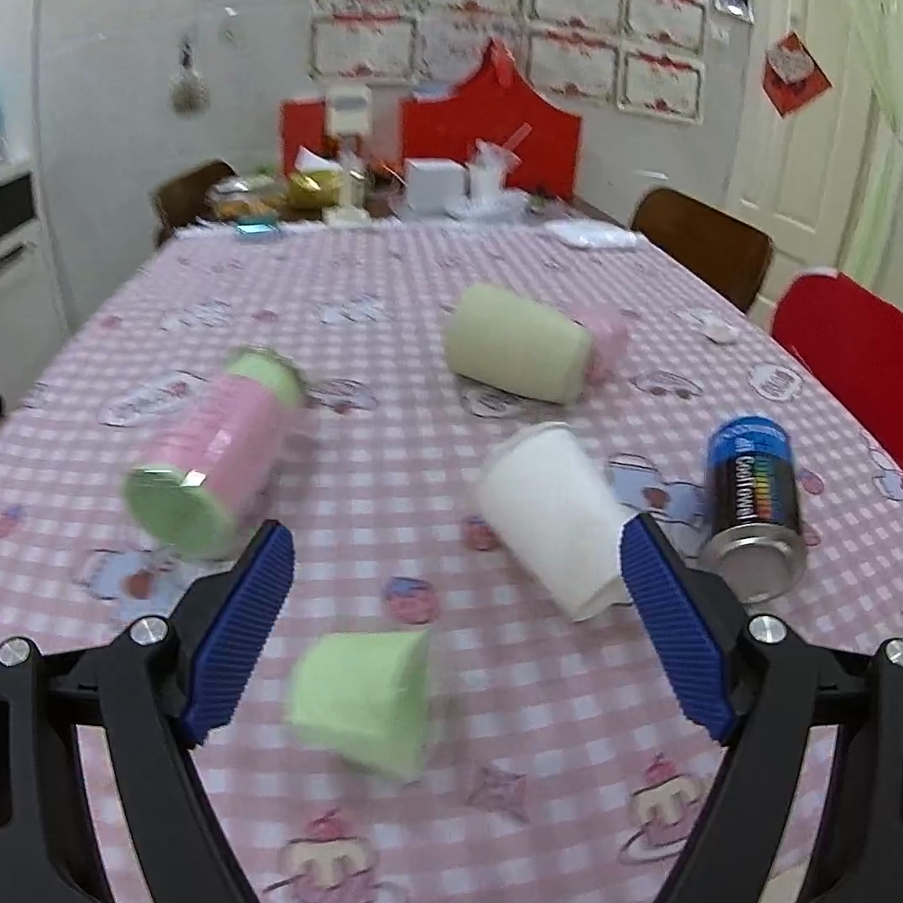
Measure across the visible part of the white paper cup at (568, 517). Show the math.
Actual size ≈ 5.8 cm
Edge pixels: (515, 556), (609, 488)
Apparent size = √((609 − 515)² + (556 − 488)²) = 116 px
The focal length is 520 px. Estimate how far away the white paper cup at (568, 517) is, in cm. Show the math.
Distance = focal length × actual size / apparent size = 520 × 5.8 / 116 = 26.0 cm
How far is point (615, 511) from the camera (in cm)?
24.0
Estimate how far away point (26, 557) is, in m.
0.23
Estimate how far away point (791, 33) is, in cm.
152.3
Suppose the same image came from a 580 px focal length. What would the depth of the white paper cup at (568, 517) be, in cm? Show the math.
Distance = focal length × actual size / apparent size = 580 × 5.8 / 116 = 29.0 cm
